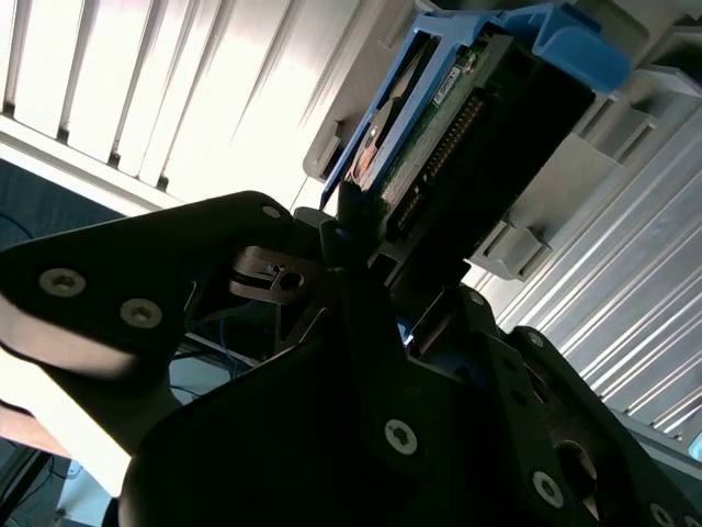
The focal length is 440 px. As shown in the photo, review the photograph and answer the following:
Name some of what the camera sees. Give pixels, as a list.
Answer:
- disk (439,132)

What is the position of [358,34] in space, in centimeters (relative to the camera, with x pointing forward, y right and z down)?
(29.0, 0.5, -15.2)

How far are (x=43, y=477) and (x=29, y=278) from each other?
7.127 feet

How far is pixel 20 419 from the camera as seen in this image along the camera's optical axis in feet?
0.269

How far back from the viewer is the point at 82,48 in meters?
0.299

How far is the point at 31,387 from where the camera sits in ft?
0.235

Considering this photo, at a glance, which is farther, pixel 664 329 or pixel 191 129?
pixel 664 329

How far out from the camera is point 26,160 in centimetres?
33.7

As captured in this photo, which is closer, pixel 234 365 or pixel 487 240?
pixel 487 240

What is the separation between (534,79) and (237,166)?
10.87 inches

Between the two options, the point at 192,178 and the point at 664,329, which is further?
the point at 664,329

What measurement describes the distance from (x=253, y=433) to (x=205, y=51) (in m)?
0.302

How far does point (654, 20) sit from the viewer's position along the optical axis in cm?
27.7

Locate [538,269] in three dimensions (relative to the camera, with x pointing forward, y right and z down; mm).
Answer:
(380, 165, 7)

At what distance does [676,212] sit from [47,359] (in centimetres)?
42.3

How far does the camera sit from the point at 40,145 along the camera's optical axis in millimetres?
332

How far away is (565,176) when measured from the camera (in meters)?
0.329

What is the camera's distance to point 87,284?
0.239ft
